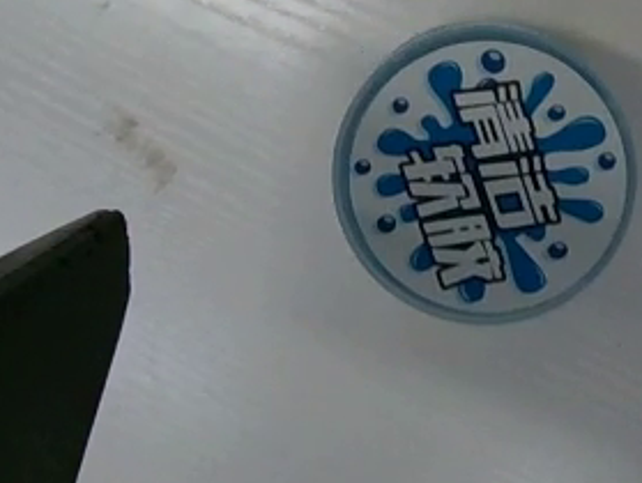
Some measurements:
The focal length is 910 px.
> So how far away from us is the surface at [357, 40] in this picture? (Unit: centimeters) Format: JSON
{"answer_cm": 25.0}
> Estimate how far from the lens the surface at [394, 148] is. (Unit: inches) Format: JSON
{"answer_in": 7.3}
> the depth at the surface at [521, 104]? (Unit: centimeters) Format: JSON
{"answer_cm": 17.9}
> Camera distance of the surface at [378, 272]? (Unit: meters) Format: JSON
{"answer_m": 0.193}
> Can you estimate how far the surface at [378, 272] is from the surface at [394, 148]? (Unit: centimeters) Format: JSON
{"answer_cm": 2.7}
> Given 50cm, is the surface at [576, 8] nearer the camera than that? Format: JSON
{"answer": true}
